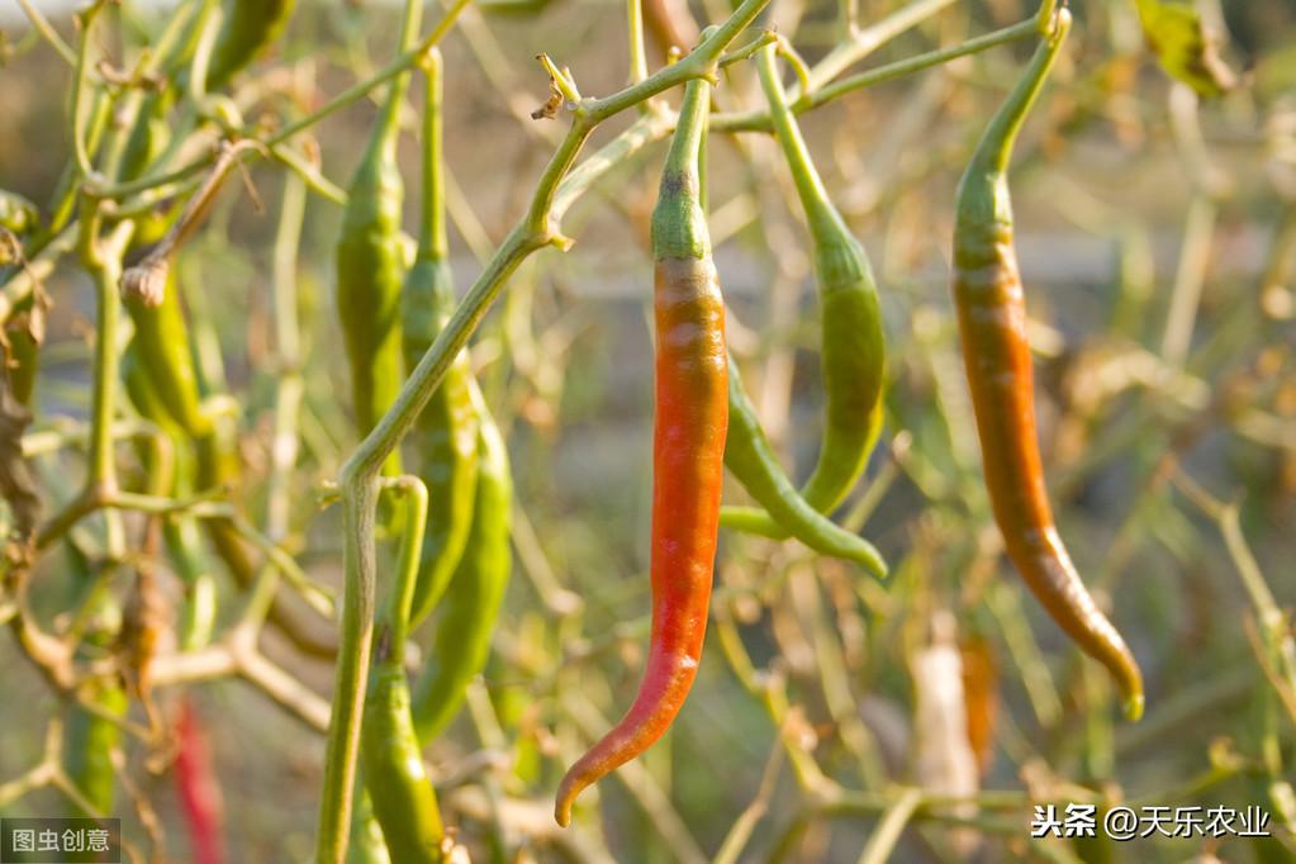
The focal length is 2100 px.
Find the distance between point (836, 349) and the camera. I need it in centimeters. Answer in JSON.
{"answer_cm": 39.3}

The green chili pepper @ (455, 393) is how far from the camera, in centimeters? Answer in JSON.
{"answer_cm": 42.1}

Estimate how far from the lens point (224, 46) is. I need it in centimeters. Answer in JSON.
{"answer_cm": 46.7}

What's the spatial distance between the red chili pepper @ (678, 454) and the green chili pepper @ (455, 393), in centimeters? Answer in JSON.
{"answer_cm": 8.5}

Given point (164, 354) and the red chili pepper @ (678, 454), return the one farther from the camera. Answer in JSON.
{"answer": "point (164, 354)"}

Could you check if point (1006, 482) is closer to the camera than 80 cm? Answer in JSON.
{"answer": true}

